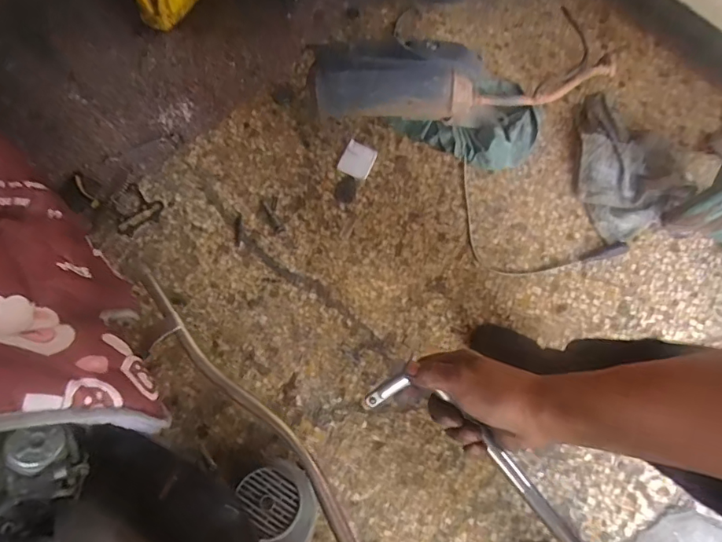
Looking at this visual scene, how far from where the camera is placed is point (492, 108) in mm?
1064

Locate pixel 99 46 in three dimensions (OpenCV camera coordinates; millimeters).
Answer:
(-619, -531, 1186)

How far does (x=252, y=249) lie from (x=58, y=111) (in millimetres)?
577

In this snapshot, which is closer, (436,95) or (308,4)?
(436,95)

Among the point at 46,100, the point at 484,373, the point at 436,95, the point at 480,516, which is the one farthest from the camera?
the point at 46,100

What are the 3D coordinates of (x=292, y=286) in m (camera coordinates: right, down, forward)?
(-0.141, 0.032, 1.036)

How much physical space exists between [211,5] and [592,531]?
139.3 centimetres

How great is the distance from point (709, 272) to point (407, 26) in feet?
2.911

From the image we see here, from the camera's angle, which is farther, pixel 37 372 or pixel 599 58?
pixel 599 58

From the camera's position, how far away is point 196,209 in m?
1.084

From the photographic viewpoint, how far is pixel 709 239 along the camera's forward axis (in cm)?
103.7

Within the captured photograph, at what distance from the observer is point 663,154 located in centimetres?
109.1

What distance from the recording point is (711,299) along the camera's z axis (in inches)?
39.94

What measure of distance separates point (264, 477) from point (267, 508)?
5.0 centimetres

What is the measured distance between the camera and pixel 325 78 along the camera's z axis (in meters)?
1.079

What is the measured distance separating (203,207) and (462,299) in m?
0.583

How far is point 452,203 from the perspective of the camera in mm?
1085

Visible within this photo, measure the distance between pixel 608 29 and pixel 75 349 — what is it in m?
1.269

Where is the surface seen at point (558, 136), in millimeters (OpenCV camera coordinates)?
(444, -303, 1134)

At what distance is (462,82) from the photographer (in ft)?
3.392

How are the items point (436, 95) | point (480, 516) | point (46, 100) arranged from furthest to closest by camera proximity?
point (46, 100) → point (436, 95) → point (480, 516)

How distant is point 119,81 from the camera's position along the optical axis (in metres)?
1.162

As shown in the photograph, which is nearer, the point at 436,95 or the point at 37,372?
the point at 37,372
